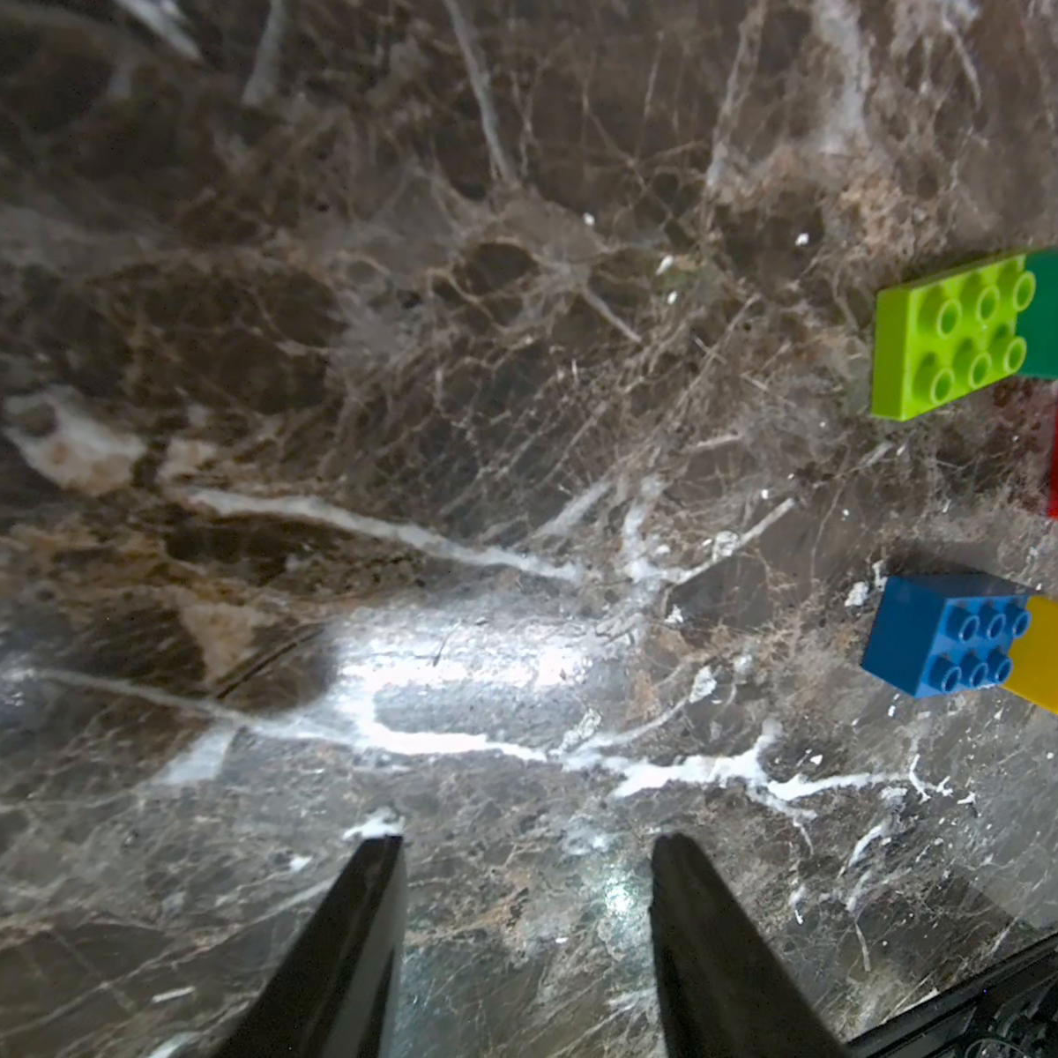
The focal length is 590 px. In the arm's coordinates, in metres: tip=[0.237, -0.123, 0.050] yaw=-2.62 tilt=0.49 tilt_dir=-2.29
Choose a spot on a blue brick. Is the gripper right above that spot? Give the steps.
Blue brick: at (941, 632)
Going straight down, the gripper lands at: (439, 715)
Gap right in the image ≈ 0.153 m
Gap up in the image ≈ -0.008 m (measured in the arm's xy plane; from this camera angle, the point appears above the landing spot)
Image right, in the arm's axes = (cos(yaw), sin(yaw)) = (cos(-2.62), sin(-2.62)) = (-0.867, -0.498)
Image up, in the arm's axes = (-sin(yaw), cos(yaw)) = (0.498, -0.867)
Move = gap right · image right + gap up · image up = 0.153 · (-0.867, -0.498) + (-0.008) · (0.498, -0.867) = (-0.137, -0.069) m
Goal = tip + move = (0.237, -0.123) + (-0.137, -0.069) = (0.100, -0.192) m
Distance to move = √((-0.137)² + (-0.069)²) = 0.153 m
Lined up (within 0.02 m)? 0.153 ≥ 0.02, so no
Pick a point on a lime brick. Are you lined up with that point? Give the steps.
Lime brick: at (945, 337)
Going straight down, the gripper lands at: (439, 715)
Gap right in the image ≈ 0.137 m
Gap up in the image ≈ 0.074 m
Image right, in the arm's axes = (cos(yaw), sin(yaw)) = (cos(-2.62), sin(-2.62)) = (-0.867, -0.498)
Image up, in the arm's axes = (-sin(yaw), cos(yaw)) = (0.498, -0.867)
Move = gap right · image right + gap up · image up = 0.137 · (-0.867, -0.498) + 0.074 · (0.498, -0.867) = (-0.082, -0.132) m
Goal = tip + move = (0.237, -0.123) + (-0.082, -0.132) = (0.155, -0.255) m
Distance to move = √((-0.082)² + (-0.132)²) = 0.155 m
Lined up (within 0.02 m)? 0.155 ≥ 0.02, so no
